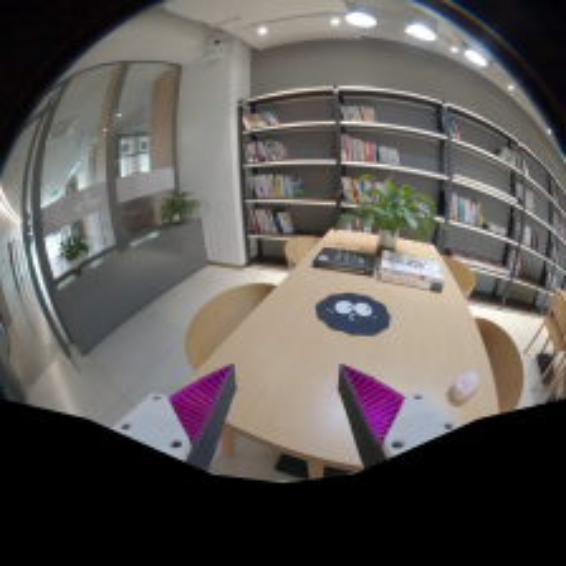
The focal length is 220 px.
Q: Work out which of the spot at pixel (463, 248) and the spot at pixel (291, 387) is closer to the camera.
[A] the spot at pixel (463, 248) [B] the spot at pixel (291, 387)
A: B
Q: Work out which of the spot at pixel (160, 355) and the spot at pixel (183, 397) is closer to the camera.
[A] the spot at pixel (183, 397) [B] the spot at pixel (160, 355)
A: A
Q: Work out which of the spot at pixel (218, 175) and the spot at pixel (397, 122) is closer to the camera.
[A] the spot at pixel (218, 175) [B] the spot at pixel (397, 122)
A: B
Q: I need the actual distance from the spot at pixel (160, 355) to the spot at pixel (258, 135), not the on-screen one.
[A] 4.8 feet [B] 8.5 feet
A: B
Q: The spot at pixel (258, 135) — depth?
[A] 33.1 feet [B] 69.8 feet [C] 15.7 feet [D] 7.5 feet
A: D
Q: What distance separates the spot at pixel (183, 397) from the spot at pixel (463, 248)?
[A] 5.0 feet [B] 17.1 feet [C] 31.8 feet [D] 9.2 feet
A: D
